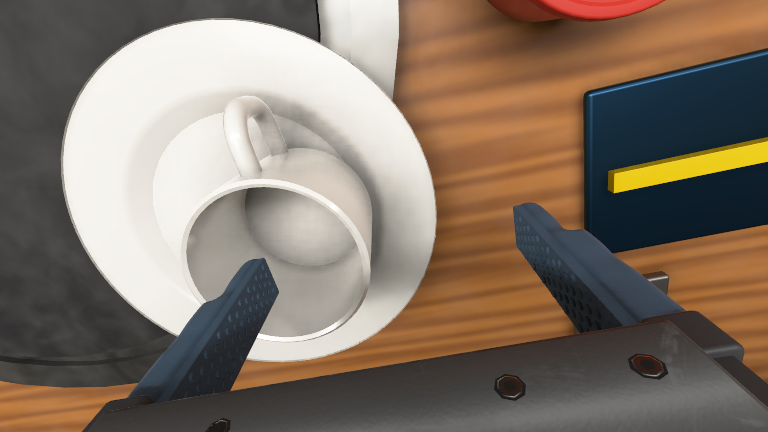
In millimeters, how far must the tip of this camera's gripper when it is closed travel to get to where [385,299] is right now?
127

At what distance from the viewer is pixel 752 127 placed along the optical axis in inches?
9.62

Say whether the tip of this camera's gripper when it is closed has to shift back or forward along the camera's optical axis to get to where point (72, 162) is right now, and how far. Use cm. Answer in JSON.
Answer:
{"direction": "forward", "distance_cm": 7.3}

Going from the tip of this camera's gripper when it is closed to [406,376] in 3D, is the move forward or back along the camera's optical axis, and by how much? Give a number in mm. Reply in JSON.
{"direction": "back", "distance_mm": 92}

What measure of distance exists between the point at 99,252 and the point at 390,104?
0.791 ft

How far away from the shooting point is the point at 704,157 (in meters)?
0.245

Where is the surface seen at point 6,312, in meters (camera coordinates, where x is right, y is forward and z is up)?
(-0.334, 0.299, -0.085)

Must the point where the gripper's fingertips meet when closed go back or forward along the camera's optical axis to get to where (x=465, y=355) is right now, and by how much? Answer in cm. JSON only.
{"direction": "back", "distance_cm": 9.1}

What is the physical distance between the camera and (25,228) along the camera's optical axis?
0.868ft

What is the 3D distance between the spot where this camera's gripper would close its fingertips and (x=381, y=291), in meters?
0.123

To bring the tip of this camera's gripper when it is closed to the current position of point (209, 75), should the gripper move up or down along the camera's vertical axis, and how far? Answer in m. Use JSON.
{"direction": "up", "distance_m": 0.101}

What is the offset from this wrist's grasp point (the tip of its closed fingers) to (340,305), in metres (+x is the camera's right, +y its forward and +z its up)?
(-0.028, 0.052, -0.038)

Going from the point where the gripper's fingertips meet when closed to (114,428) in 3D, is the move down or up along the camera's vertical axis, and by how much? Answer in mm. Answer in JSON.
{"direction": "down", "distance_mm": 25}

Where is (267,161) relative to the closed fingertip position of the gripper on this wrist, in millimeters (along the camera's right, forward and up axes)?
(-70, 44, 48)

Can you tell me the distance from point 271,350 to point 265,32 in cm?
24.3

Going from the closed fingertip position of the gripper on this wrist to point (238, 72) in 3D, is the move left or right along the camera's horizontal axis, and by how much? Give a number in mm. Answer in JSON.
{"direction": "left", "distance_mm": 90}

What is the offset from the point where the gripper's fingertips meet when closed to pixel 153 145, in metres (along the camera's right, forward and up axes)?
(-0.158, 0.076, 0.064)

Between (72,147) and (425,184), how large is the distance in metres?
0.233

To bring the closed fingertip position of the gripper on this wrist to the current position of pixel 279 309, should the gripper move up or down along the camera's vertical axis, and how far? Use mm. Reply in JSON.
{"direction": "down", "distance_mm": 44}

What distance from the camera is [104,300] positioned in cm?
29.2
